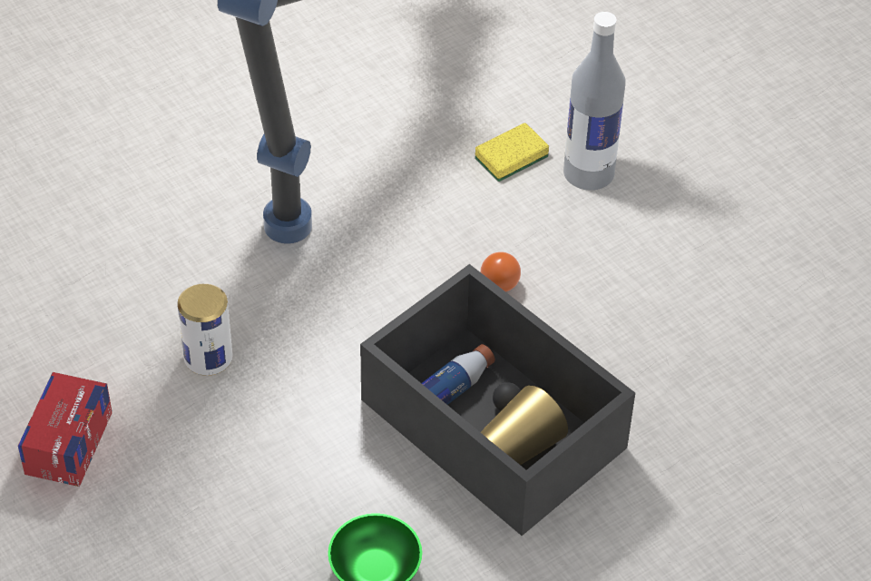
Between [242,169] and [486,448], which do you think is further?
[242,169]

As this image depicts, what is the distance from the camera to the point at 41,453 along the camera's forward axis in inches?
102.62

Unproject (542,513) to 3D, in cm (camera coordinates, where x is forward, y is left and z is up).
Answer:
(261.4, -13.6, -28.4)

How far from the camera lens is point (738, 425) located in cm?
272.8

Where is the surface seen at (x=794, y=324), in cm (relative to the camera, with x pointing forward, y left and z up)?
(284.2, -49.8, -4.7)

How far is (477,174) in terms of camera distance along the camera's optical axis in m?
3.016

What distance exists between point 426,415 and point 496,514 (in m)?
0.156

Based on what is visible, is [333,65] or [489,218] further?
[333,65]

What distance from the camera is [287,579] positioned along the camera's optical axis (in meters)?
2.560

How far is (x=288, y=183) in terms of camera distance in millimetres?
2845

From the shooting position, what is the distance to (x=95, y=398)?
265.7 centimetres

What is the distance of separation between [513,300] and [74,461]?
605 mm

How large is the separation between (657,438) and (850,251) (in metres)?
0.451

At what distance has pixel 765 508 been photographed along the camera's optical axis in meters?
2.642

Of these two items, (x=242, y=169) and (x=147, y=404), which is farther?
(x=242, y=169)

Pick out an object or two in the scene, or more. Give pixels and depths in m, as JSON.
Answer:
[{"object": "sponge", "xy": [512, 152], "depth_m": 3.014}]

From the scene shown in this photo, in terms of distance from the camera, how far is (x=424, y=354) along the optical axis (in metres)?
2.773

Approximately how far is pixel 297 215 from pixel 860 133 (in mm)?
866
